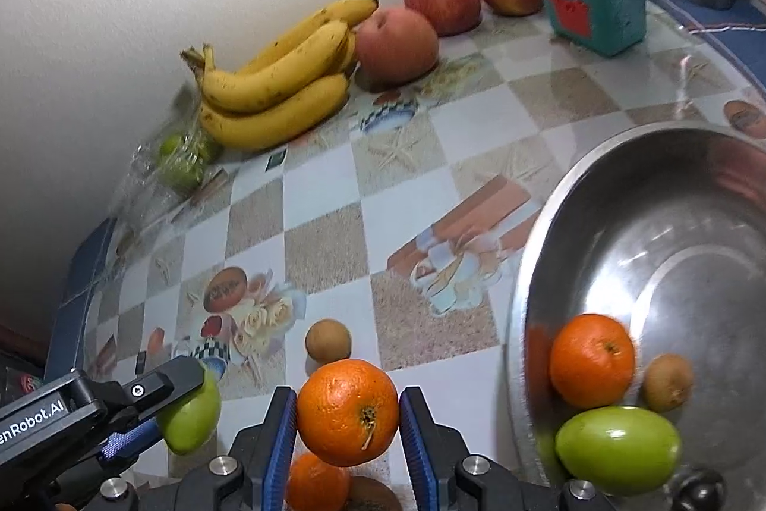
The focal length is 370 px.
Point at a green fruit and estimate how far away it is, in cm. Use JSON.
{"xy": [621, 449], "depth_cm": 9.8}
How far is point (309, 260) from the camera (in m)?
0.26
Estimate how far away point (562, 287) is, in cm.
14.9
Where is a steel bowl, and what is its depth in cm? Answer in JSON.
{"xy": [614, 242], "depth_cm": 14.9}
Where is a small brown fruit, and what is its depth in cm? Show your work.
Location: (327, 339)
Endpoints: (305, 341), (350, 341)
Size in the image = 350 - 305 = 45 px
True size ≈ 2.5 cm
Distance from the camera = focal length * true size / size in the image = 370 * 2.5 / 45 = 20.6 cm
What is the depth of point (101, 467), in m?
0.15
